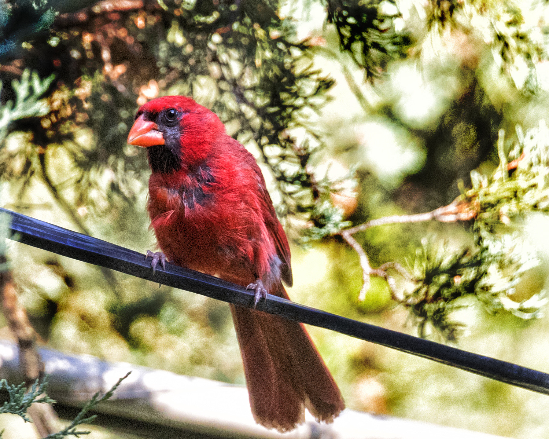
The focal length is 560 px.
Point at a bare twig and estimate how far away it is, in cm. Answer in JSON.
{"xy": [437, 214], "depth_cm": 33.6}
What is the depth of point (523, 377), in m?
0.223
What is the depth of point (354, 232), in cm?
34.4
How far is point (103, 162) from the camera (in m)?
0.350
